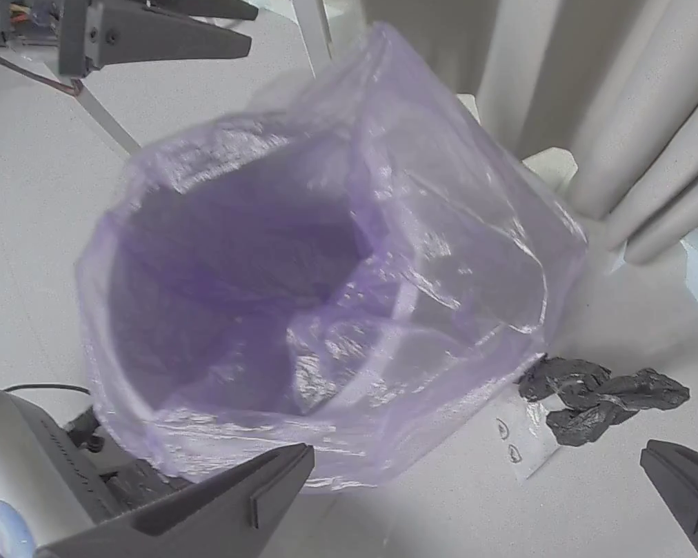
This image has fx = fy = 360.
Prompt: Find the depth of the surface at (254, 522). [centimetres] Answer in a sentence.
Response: The surface at (254, 522) sits 7.4 centimeters from the camera.

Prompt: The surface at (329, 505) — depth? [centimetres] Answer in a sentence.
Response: Relative to the camera, the surface at (329, 505) sits at a depth of 38.8 centimeters.

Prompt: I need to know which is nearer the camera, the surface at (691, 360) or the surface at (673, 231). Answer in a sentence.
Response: Looking at the surface at (691, 360) and the surface at (673, 231), the camera sits closer to the surface at (673, 231).

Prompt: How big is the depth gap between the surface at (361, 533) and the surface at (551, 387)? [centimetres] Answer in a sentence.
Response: The distance from the camera to the surface at (361, 533) exceeds that to the surface at (551, 387) by 8.8 centimeters.

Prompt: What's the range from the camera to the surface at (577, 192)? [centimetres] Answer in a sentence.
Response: From where the picture was taken, the surface at (577, 192) is about 37.3 centimeters away.

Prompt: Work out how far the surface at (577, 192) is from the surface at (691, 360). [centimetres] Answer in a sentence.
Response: The segment joining the surface at (577, 192) and the surface at (691, 360) has a length of 28.4 centimeters.

